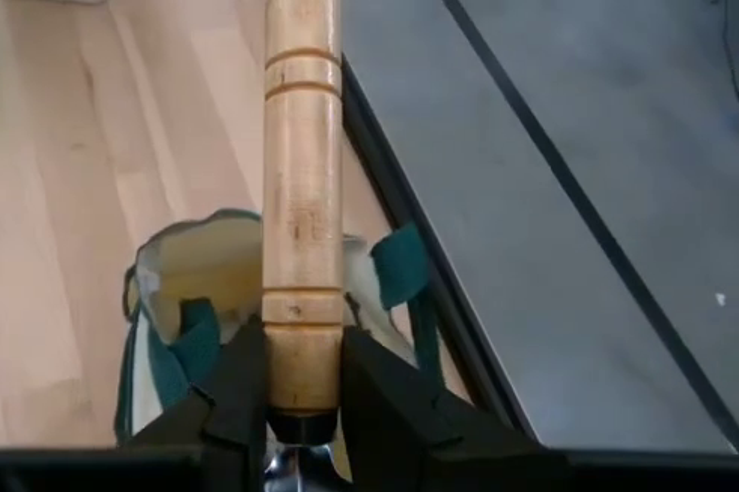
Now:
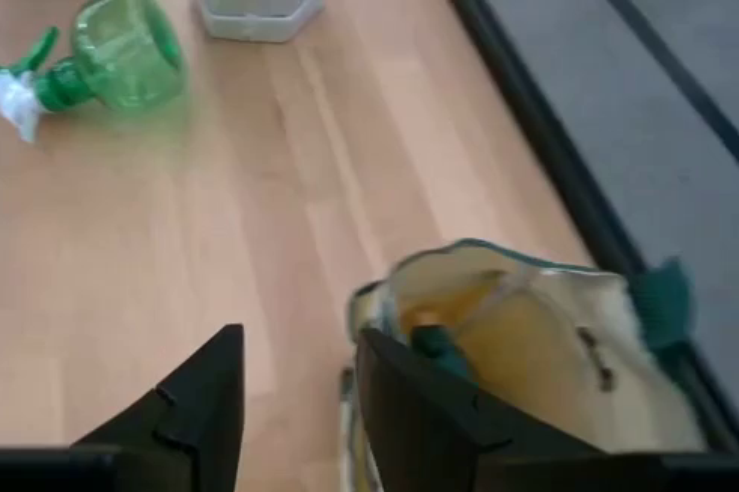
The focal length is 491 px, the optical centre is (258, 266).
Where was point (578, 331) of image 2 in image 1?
[346, 296]
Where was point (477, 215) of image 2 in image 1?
hidden
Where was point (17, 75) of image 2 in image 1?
out of view
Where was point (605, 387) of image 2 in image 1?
hidden
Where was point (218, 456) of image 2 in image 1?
on the gripper
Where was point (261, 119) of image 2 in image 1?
[67, 85]
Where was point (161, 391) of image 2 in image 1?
on the gripper
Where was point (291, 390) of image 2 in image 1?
[94, 374]
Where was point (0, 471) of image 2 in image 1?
on the gripper
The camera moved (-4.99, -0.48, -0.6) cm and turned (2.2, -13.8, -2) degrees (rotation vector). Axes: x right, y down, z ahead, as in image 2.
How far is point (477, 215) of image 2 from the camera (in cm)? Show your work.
In image 1: hidden, so can't triangulate
Depth by eye ≈ 36.6 cm
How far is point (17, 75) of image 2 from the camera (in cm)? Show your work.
In image 1: out of view, so can't triangulate
Depth by eye ≈ 40.8 cm
